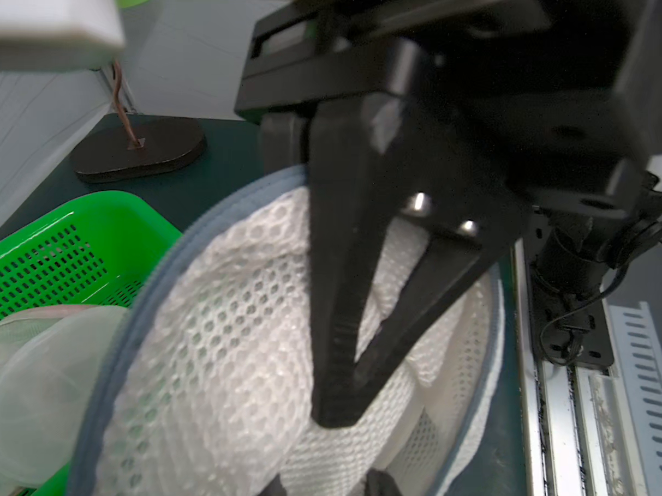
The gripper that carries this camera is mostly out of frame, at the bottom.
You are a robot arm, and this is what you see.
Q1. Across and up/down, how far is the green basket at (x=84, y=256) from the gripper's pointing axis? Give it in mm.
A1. You'd move 281 mm left and 76 mm down.

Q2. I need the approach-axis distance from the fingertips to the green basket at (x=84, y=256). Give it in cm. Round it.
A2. Around 33 cm to go.

